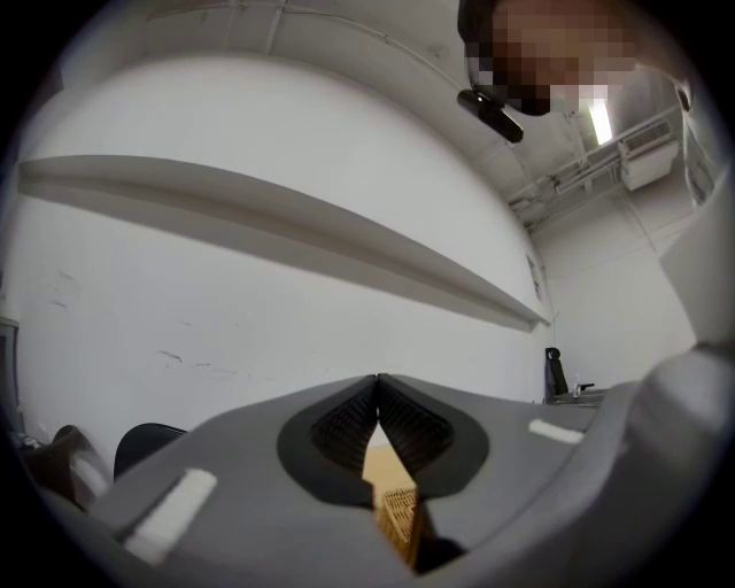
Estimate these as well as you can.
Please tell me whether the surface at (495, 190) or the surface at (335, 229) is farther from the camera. surface at (495, 190)
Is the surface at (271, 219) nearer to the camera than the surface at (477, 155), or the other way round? surface at (271, 219)
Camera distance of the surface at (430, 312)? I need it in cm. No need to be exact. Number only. 76
